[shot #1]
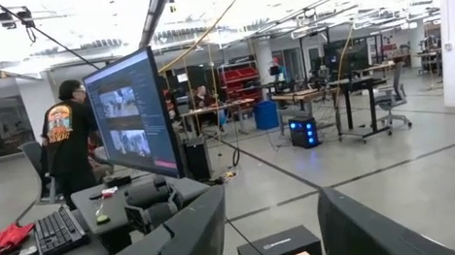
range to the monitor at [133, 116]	3.8 feet
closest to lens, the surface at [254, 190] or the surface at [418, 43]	the surface at [254, 190]
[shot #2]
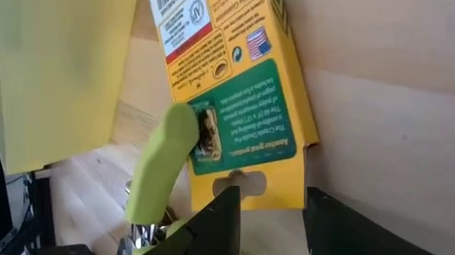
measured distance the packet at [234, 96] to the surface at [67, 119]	0.5 feet
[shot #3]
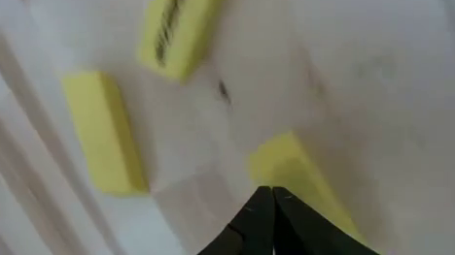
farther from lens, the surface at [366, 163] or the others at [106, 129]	the others at [106, 129]
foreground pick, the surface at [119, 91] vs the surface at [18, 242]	the surface at [119, 91]
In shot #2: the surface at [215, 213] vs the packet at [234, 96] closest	the surface at [215, 213]
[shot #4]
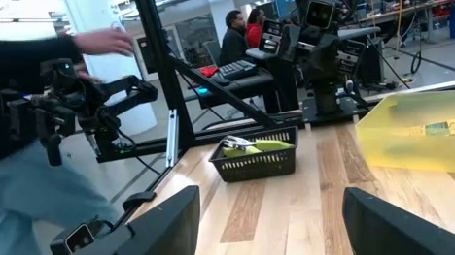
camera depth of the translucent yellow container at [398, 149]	1.5 feet
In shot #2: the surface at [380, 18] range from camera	0.3 feet
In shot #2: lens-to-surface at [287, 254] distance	0.4 feet
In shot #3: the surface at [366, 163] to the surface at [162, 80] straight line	0.3 feet
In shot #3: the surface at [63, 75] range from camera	0.5 feet
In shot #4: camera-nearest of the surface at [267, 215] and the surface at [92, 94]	the surface at [267, 215]
